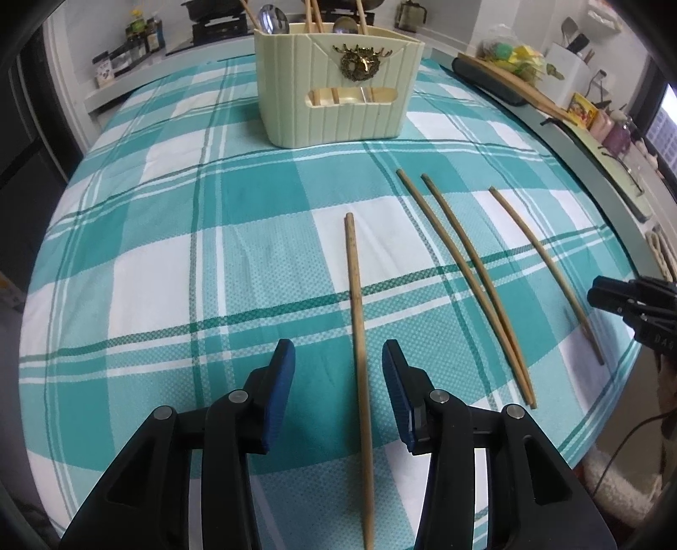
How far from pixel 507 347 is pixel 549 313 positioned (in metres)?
0.073

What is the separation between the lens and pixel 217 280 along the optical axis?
16.7cm

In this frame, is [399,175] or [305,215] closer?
[305,215]

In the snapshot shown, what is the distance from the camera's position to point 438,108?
1.125ft

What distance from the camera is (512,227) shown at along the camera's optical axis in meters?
0.220

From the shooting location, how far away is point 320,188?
216 millimetres

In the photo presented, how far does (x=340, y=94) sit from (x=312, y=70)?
4.0 cm

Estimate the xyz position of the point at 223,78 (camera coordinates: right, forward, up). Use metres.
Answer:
(-0.225, 0.369, 0.402)

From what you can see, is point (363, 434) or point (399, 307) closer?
point (363, 434)

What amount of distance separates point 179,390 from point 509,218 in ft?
1.060

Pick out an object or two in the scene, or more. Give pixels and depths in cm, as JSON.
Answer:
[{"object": "cream utensil holder", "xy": [338, 109], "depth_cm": 21.7}, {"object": "teal plaid cloth", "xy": [169, 237], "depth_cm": 18.0}]

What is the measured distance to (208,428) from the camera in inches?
2.40

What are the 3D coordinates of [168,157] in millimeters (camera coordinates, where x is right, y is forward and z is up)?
(-194, 233, 142)

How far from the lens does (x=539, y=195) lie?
260mm

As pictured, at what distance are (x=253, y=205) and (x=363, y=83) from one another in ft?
0.515

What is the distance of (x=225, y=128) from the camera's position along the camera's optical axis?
262 mm

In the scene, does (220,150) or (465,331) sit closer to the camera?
(465,331)

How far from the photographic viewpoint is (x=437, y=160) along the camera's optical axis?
258 millimetres
